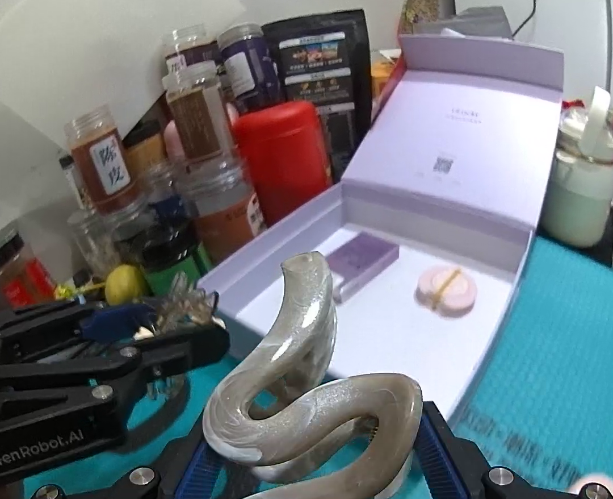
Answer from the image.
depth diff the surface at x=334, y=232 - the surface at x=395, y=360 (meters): 0.16
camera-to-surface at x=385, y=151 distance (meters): 0.39
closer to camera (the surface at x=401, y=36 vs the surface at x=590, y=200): surface at x=590, y=200
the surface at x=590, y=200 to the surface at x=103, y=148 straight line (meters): 0.53
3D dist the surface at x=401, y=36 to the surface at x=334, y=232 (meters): 0.30
